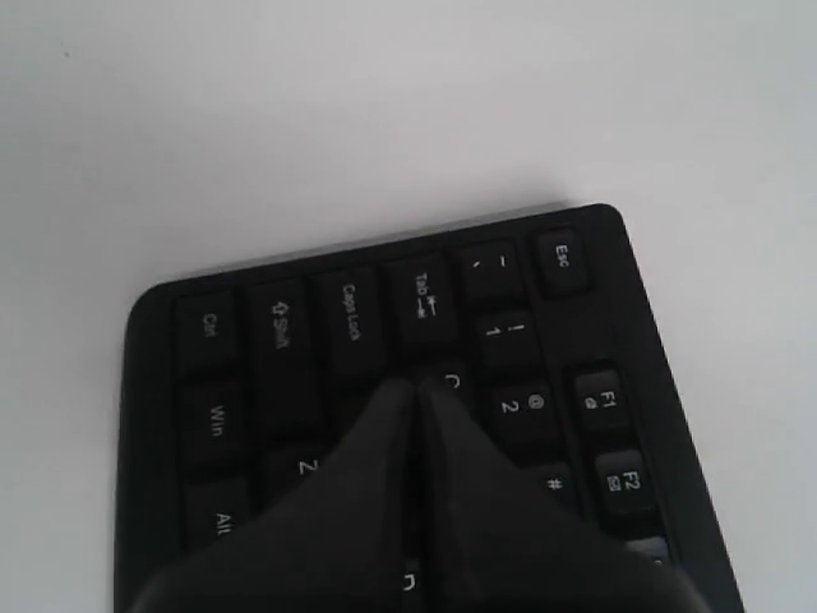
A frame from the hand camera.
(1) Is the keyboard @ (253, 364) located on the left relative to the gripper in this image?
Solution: yes
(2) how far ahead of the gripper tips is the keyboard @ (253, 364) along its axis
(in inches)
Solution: I'd say 1.8 in.
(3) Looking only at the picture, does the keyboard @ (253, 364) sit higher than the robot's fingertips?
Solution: Yes.
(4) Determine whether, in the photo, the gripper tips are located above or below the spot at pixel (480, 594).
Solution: In the photo, the gripper tips are above the spot at pixel (480, 594).
